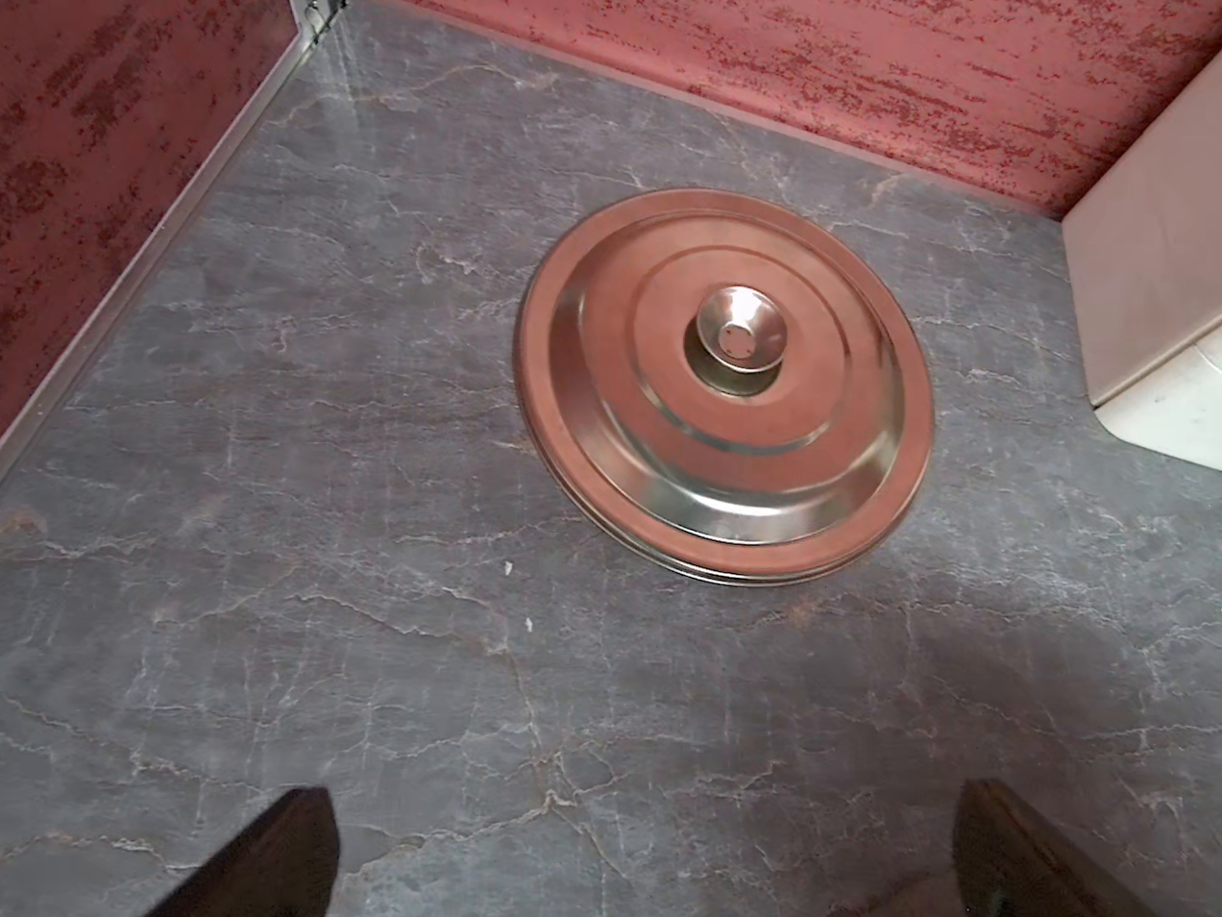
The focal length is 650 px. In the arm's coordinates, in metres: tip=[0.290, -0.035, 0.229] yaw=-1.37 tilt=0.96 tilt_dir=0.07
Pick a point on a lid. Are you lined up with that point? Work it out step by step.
Lid: pixel (725, 397)
Spot straight below the gripper: (557, 810)
Gap right in the image ≈ 0.083 m
Gap up in the image ≈ 0.198 m
Image right, in the arm's axes = (cos(yaw), sin(yaw)) = (cos(-1.37), sin(-1.37)) = (0.199, -0.980)
Image up, in the arm's axes = (-sin(yaw), cos(yaw)) = (0.980, 0.199)
Move = gap right * image right + gap up * image up = 0.083 * (0.199, -0.980) + 0.198 * (0.980, 0.199) = (0.211, -0.042) m
Target = tip + move = (0.290, -0.035) + (0.211, -0.042) = (0.501, -0.077) m
Length of the move = sqrt(0.211^2 + (-0.042)^2) = 0.215 m
Lined up (within 0.02 m)? 0.215 >= 0.02, so no
